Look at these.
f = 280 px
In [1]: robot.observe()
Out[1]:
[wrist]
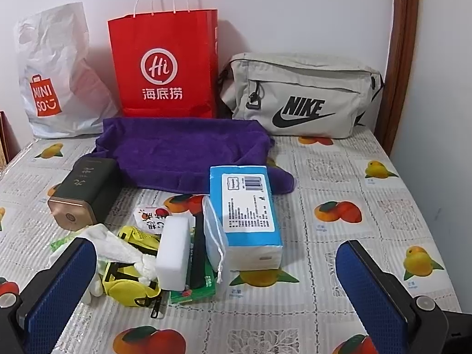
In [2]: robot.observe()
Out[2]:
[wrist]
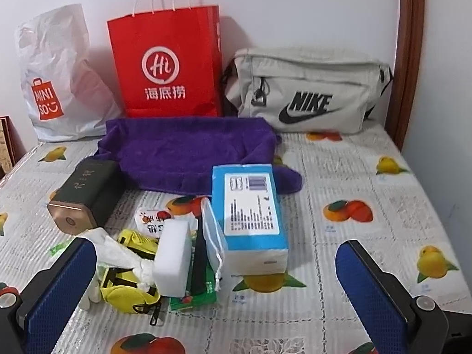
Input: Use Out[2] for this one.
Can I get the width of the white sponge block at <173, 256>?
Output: 3.8 centimeters
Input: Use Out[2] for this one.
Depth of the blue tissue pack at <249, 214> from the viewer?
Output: 34.0 centimeters
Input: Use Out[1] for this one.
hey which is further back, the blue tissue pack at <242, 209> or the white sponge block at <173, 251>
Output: the blue tissue pack
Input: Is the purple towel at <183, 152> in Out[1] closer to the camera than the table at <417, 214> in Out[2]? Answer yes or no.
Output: no
